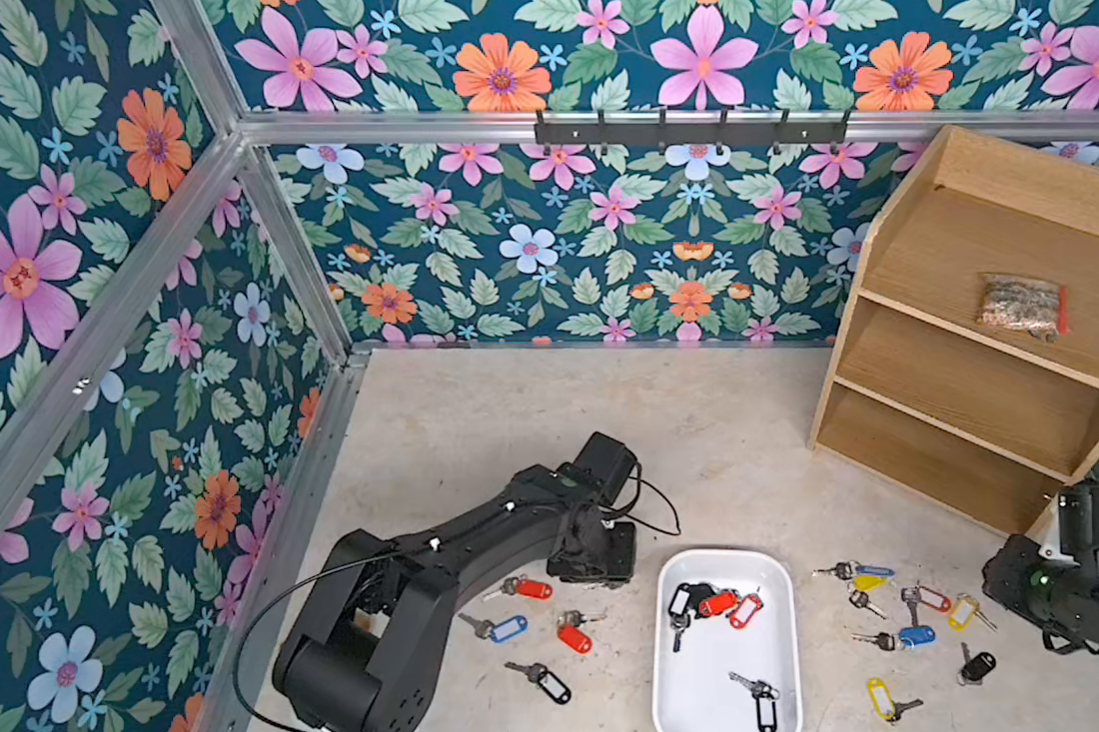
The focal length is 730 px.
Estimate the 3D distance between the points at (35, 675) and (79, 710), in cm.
7.4
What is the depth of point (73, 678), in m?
0.724
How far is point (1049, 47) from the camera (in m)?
0.885
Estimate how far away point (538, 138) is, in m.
0.940
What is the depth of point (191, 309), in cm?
90.2
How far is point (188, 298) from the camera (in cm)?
89.6
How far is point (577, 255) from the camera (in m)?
1.136
